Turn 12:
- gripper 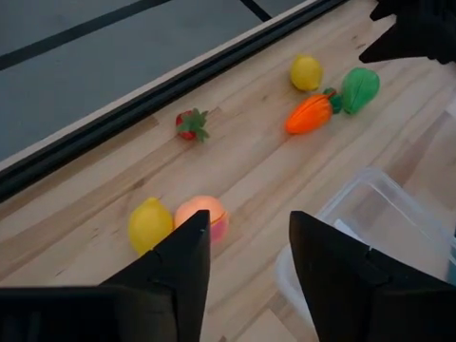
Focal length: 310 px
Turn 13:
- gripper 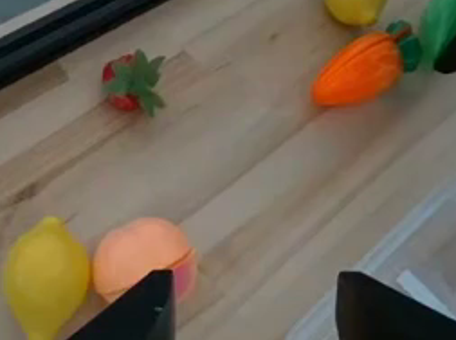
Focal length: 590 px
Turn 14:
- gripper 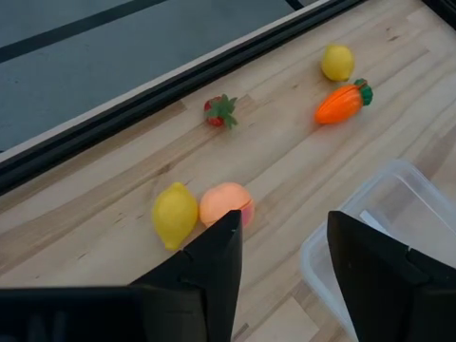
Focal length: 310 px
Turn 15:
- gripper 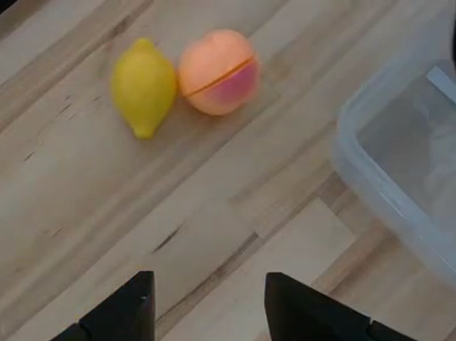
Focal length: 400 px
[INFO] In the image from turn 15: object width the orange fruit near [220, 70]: 50 millimeters
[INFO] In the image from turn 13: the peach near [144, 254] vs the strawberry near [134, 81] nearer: the peach
